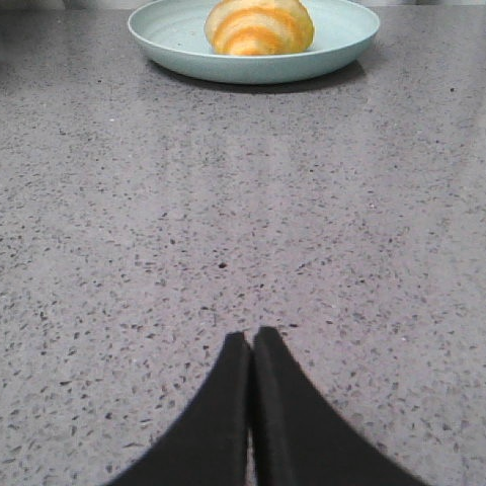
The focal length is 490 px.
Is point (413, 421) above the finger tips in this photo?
no
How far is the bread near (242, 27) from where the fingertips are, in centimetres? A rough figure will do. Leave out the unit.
29
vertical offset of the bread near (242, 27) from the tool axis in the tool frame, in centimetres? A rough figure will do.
up 8
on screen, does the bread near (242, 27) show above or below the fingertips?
above
